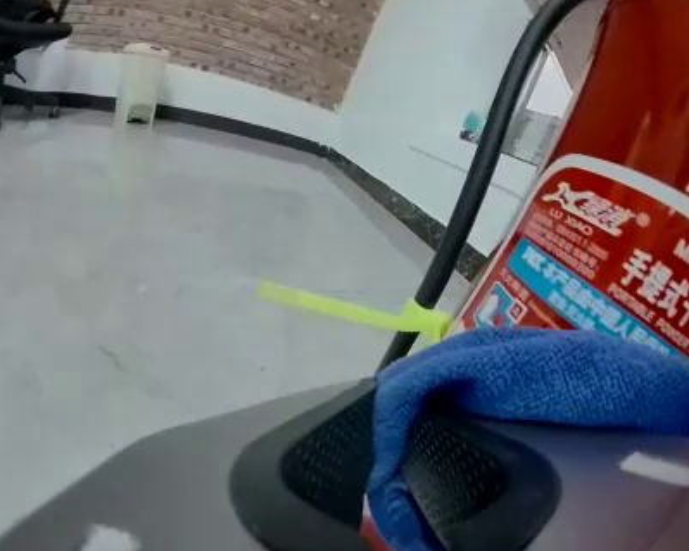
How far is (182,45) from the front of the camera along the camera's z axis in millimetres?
1135

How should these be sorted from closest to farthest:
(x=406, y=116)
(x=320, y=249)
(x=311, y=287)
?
(x=311, y=287) < (x=320, y=249) < (x=406, y=116)

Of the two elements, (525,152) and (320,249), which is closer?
(320,249)

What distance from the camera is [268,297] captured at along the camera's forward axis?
41.6 cm

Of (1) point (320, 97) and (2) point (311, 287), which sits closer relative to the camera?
(2) point (311, 287)

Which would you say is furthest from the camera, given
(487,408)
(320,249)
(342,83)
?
(342,83)

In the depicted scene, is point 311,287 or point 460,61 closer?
point 311,287

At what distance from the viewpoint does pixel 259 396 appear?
28.0cm

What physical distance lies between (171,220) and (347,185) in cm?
92.0

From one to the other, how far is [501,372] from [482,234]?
74.5 centimetres

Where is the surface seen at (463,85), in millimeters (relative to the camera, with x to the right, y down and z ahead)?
(430, -715, 766)

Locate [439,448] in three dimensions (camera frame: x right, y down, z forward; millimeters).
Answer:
(31, 60, 78)

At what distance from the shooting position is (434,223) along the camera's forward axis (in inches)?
34.37

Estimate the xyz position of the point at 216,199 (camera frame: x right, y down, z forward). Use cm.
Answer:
(-34.3, -19.6, 65.4)

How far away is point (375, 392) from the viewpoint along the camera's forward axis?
0.095 metres

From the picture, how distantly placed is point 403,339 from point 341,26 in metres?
2.086

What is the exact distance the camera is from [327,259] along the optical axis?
1.902ft

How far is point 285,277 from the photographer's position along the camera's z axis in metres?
0.479

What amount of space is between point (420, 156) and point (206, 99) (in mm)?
1412

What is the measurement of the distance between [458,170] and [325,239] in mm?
516

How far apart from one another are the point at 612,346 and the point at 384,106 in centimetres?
146.0

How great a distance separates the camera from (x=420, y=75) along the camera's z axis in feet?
3.121

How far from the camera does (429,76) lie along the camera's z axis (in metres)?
0.903
